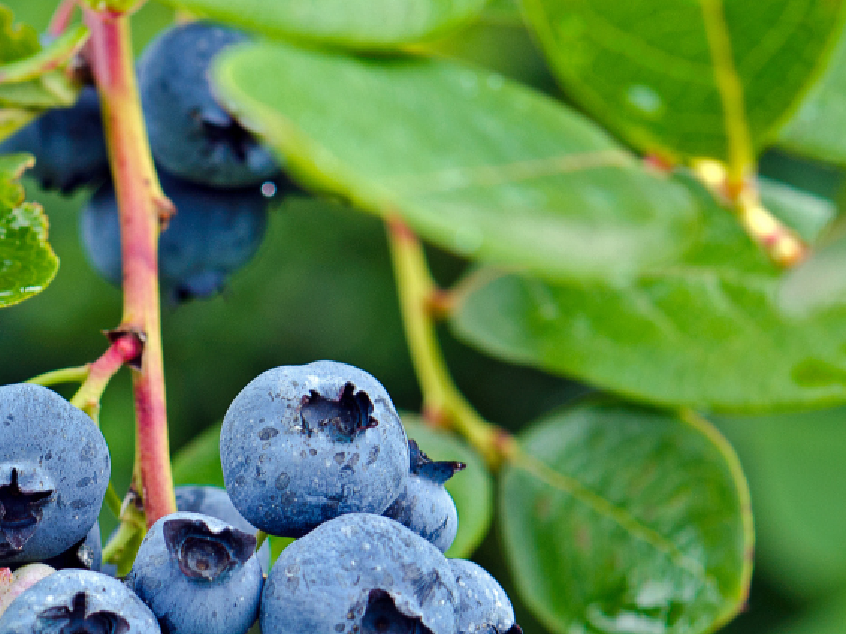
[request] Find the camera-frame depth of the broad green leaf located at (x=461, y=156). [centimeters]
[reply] It's 13.7 centimeters away.
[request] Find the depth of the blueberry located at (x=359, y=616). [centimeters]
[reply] It's 15.3 centimeters away.
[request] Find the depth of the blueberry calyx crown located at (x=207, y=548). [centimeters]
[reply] It's 15.5 centimeters away.
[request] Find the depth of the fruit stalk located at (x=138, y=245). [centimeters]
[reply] It's 17.6 centimeters away.
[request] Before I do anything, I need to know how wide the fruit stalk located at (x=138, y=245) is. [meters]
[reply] Looks like 0.003 meters.
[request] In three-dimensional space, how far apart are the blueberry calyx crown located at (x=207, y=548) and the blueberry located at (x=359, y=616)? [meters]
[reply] Looks like 0.013 meters.
